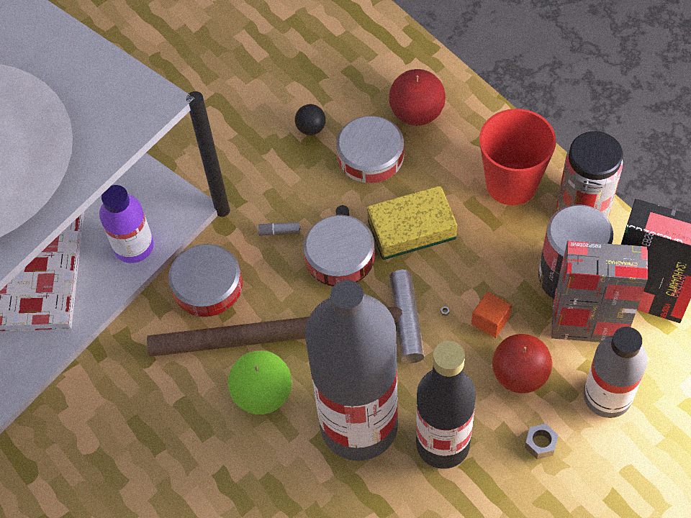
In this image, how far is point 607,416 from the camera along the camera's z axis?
4.483ft

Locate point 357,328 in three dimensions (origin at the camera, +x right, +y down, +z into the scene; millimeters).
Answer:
(11, 64, 1130)

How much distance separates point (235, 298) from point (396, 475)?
0.288 meters

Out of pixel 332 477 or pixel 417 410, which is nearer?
pixel 417 410

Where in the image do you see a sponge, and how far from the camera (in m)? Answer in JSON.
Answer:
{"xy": [412, 222], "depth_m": 1.470}

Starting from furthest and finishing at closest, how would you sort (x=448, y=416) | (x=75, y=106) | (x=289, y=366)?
1. (x=289, y=366)
2. (x=75, y=106)
3. (x=448, y=416)

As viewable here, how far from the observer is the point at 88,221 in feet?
4.972

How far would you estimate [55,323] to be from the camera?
142.9 centimetres

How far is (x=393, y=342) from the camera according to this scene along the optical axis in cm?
116.9

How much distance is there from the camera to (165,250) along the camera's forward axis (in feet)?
4.888

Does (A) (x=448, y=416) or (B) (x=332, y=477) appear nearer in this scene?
(A) (x=448, y=416)

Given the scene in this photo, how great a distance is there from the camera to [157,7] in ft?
5.576

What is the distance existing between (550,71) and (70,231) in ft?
4.173

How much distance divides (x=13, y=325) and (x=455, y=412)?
0.546 meters

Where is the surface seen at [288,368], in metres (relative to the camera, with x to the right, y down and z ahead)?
(-0.065, 0.127, 1.418)

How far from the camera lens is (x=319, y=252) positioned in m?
1.452

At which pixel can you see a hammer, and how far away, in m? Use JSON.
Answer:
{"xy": [296, 329], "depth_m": 1.416}

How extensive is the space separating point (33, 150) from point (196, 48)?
42.2 centimetres

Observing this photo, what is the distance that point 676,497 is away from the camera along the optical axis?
1322 mm
